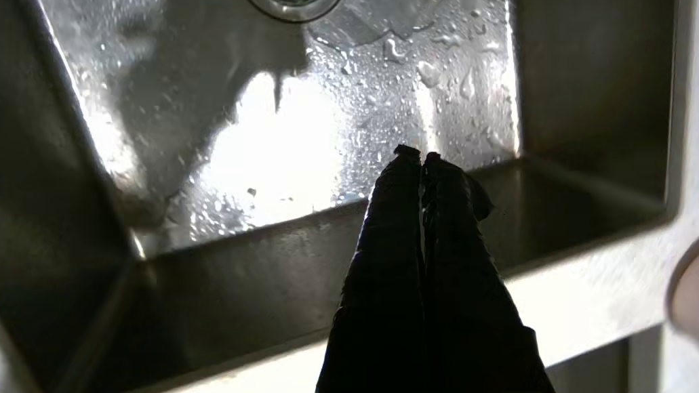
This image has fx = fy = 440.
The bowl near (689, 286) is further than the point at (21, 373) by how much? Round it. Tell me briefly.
The gap is 3in.
